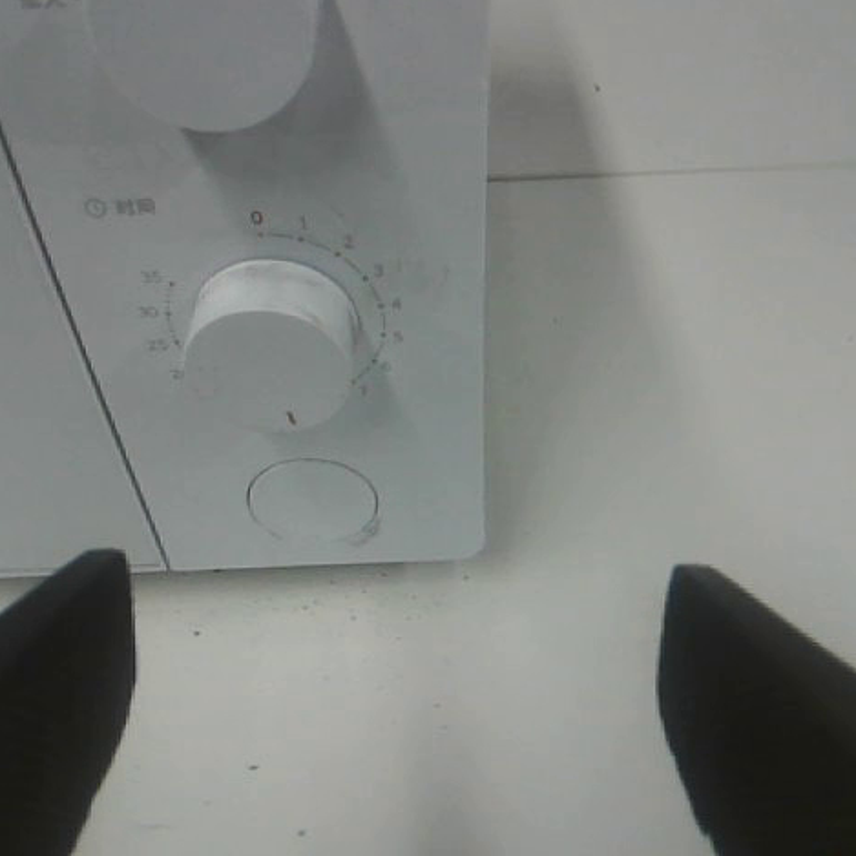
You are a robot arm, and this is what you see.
the round button at x=309, y=501 lateral offset from jaws ... left: 23 mm
remaining TCP advance to the round button at x=309, y=501 ... 117 mm
